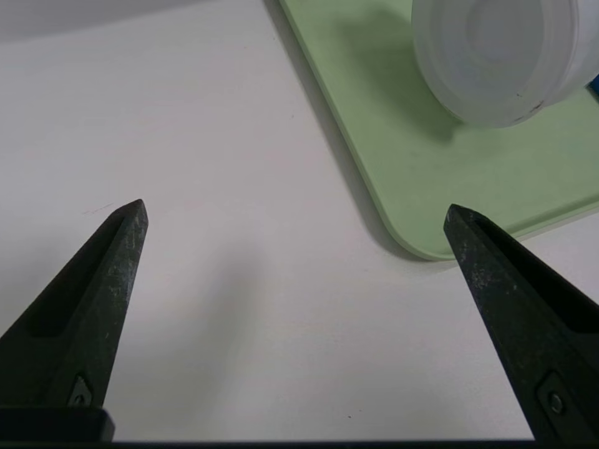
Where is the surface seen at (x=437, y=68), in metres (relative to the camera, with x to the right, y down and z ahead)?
(0.087, -0.099, 0.263)

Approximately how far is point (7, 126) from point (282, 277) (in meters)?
0.186

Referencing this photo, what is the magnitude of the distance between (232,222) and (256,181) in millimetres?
30

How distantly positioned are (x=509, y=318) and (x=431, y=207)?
0.161 m

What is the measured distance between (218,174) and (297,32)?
115 mm

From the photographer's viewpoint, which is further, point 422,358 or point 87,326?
point 422,358

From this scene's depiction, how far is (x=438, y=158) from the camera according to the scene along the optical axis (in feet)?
0.861

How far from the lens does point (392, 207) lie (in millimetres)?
245

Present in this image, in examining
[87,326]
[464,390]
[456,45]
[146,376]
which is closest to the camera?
[87,326]

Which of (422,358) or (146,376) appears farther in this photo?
(422,358)

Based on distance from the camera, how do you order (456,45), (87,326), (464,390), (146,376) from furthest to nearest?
(456,45) → (464,390) → (146,376) → (87,326)

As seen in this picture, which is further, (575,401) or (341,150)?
(341,150)

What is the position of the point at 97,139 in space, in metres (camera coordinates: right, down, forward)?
(-0.121, -0.051, 0.230)

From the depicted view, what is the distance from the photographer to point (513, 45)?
214mm

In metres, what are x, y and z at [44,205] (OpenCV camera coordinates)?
(-0.143, -0.011, 0.212)

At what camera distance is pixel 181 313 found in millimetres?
206

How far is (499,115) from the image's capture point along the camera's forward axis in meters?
0.239

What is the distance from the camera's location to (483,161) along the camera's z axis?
268 millimetres

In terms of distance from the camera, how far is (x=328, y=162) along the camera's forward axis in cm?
25.1

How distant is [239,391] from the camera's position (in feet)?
0.652

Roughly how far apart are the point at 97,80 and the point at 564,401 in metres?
0.272

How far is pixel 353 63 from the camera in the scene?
27.6 cm

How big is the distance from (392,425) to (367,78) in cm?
21.0
